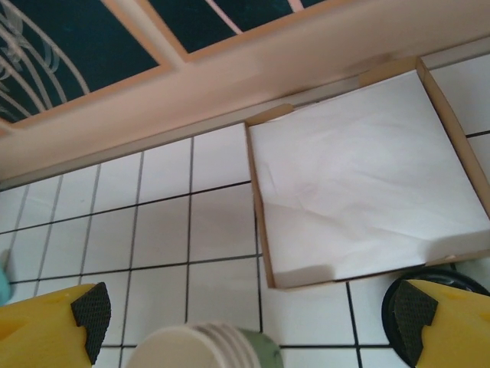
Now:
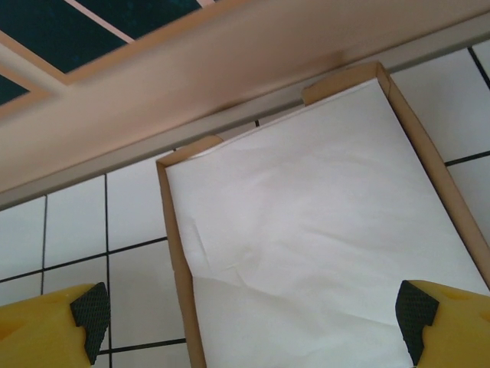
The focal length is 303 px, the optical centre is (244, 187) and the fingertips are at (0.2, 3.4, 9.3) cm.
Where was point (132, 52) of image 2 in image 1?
[238, 41]
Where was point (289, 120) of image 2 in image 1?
[346, 97]
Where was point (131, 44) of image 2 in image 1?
[239, 35]
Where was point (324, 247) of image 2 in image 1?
[366, 184]
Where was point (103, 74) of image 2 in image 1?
[213, 56]
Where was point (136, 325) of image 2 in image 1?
[210, 245]
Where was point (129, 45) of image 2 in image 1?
[237, 36]
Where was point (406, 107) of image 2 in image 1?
[437, 91]
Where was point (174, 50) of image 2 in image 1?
[267, 42]
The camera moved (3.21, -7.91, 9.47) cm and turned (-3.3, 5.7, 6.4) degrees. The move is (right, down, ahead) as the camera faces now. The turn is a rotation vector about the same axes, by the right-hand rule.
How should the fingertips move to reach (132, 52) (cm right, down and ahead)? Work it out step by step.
Same point in image 1: (238, 41)
Lens distortion: small
With the camera's turn undone = (238, 41) rotated by (3.3, -5.7, -6.4) degrees = (189, 21)
Parallax in x = 189 − 132 = 57 px
Pixels from centre = 189 − 244 = -55 px
Depth = (focal length × move right − pixels from centre × move ahead) / parallax = (303 × 3.21 − (-55) × 9.47) / 57 = (972.63 − (-520.85)) / 57 = 1493.48 / 57 = 26.2 cm
Right of the camera = (x − centre x) × depth / focal length = (132 − 244) × 26.2 / 303 = -9.7 cm
Down from the camera = (y − centre y) × depth / focal length = (52 − 187) × 26.2 / 303 = -11.7 cm
From the fingertips = (right, down, depth) − fingertips = (-9.7, -11.7, 26.2) − (0.2, 3.4, 9.3) = (-9.9, -15.1, 16.9) cm
If I closed now, would that point be between the fingertips? no
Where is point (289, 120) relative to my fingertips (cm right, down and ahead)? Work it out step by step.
Same point in image 1: (346, 97)
Lens distortion: small
With the camera's turn undone = (346, 97) rotated by (3.3, -5.7, -6.4) degrees = (304, 71)
Parallax in y = 71 − 120 = -49 px
Pixels from centre = 71 − 187 = -116 px
Depth = (focal length × move down − pixels from centre × move ahead) / parallax = (303 × (-7.91) − (-116) × 9.47) / (-49) = (-2396.73 − (-1098.52)) / (-49) = -1298.21 / (-49) = 26.5 cm
Right of the camera = (x − centre x) × depth / focal length = (289 − 244) × 26.5 / 303 = 3.9 cm
Down from the camera = (y − centre y) × depth / focal length = (120 − 187) × 26.5 / 303 = -5.9 cm
From the fingertips = (right, down, depth) − fingertips = (3.9, -5.9, 26.5) − (0.2, 3.4, 9.3) = (3.7, -9.3, 17.2) cm
If I closed now, would that point be between the fingertips? no
